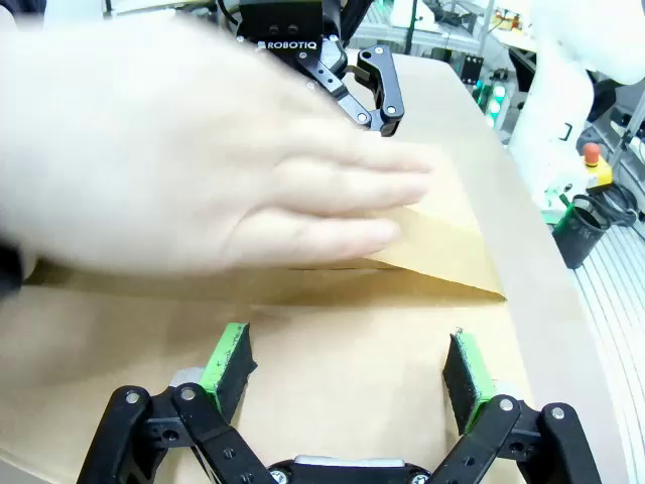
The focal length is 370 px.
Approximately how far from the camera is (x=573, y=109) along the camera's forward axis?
0.46 metres

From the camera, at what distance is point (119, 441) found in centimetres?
7.2

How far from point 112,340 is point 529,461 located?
169 millimetres

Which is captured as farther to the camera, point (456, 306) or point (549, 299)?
point (549, 299)

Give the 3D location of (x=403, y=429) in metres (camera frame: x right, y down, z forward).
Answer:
(0.031, 0.069, 0.126)

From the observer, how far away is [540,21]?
17.33 inches

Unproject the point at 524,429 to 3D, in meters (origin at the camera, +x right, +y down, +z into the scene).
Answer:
(0.058, 0.052, 0.085)

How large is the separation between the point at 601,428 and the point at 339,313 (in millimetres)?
265

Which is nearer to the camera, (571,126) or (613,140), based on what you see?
(571,126)

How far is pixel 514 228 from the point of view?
1.195 ft

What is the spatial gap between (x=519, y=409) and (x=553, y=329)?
0.25 m

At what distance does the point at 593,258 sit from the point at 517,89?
162.3cm

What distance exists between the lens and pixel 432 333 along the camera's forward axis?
155 millimetres

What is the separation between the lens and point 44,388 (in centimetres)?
12.2

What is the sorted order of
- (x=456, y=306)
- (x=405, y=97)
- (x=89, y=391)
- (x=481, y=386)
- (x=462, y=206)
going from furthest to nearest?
1. (x=405, y=97)
2. (x=462, y=206)
3. (x=456, y=306)
4. (x=89, y=391)
5. (x=481, y=386)

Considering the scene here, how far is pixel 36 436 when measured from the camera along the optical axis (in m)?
0.11

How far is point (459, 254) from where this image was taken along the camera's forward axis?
192 millimetres

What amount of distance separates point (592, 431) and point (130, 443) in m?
0.33

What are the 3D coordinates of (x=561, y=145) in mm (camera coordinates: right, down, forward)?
(403, -172, 508)

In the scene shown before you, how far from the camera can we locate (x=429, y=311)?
0.17 m

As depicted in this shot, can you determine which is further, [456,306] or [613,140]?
[613,140]

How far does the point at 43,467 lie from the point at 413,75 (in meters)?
0.71

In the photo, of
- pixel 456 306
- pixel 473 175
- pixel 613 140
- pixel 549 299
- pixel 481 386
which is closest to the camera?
pixel 481 386
